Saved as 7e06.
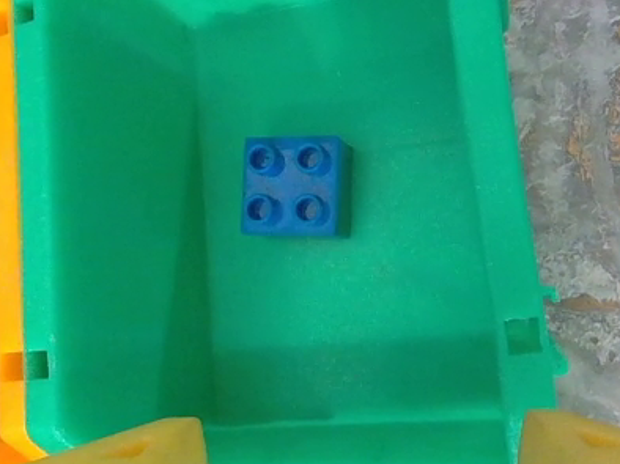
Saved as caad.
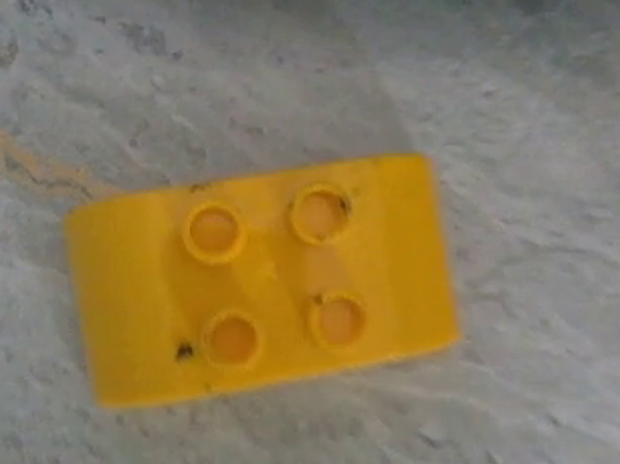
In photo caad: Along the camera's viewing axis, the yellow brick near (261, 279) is 12 centimeters out.
